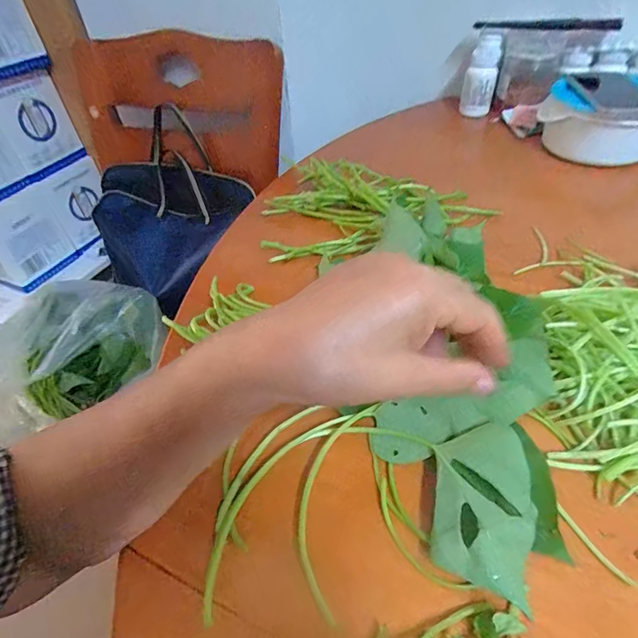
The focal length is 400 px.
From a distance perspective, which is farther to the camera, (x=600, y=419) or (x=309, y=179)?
(x=309, y=179)

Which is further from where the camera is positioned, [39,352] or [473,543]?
[39,352]

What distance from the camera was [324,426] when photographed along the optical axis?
0.929ft

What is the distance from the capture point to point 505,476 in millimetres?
237

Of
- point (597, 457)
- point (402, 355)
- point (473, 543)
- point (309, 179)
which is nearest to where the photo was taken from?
point (402, 355)

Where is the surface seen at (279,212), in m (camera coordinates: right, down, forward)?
(-0.049, -0.132, 0.498)

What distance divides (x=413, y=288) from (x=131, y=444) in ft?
0.51

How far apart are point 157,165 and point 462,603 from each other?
82.4 cm

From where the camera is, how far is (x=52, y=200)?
1004 mm

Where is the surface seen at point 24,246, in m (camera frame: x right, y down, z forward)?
(-0.705, -0.174, 0.961)

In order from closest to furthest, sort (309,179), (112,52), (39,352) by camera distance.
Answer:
(309,179) < (39,352) < (112,52)

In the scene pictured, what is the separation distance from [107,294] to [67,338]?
0.11 meters

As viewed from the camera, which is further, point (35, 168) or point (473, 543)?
point (35, 168)

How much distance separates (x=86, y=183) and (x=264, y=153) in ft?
1.58

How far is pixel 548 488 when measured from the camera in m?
0.24

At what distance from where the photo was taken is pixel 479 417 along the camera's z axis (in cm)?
26.4

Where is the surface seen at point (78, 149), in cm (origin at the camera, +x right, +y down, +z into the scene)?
(-60.3, -42.6, 100.7)

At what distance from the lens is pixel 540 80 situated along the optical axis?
666 millimetres

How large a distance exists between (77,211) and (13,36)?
37.7cm

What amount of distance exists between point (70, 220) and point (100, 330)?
1.708 feet

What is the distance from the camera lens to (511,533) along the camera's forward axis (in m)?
0.22

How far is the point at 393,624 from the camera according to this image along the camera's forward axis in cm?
21.2

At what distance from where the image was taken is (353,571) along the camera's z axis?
231mm
